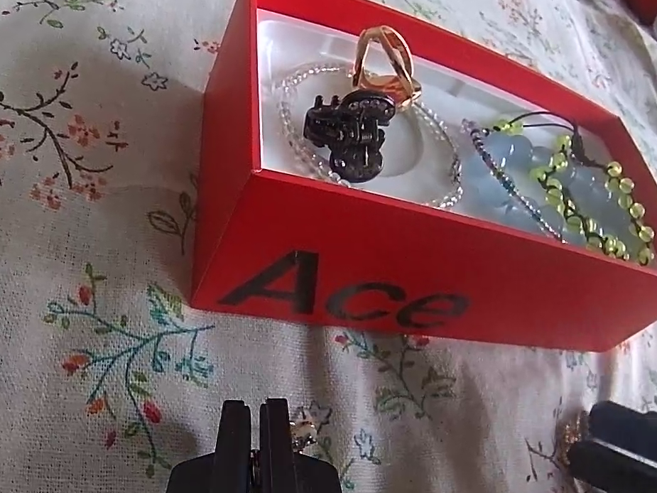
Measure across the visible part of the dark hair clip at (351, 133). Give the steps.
Real size ≈ 2.2 cm
Edges: (304, 122), (383, 141)
Size in the image = sqrt((383 - 304)^2 + (141 - 122)^2) = 81 px
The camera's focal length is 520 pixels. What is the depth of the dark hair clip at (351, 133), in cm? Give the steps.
Depth = focal length * real size / size in the image = 520 * 2.2 / 81 = 14.1 cm
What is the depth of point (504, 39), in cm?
35.5
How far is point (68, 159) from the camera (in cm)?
14.6
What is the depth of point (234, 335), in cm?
14.3
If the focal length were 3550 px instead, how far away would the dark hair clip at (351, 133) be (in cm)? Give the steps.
Depth = focal length * real size / size in the image = 3550 * 2.2 / 81 = 96.4 cm
